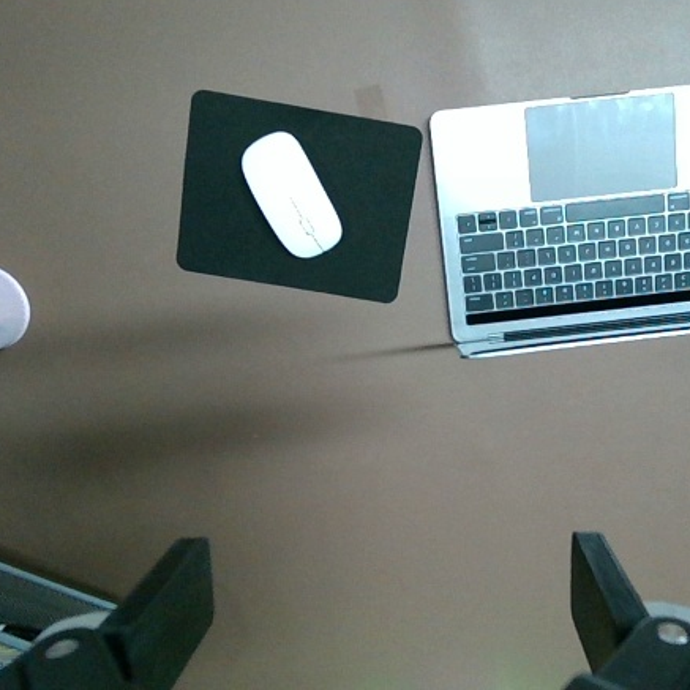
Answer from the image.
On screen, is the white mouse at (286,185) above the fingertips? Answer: yes
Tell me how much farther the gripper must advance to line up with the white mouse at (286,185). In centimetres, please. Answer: 38.1 cm
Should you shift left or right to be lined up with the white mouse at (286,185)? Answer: left
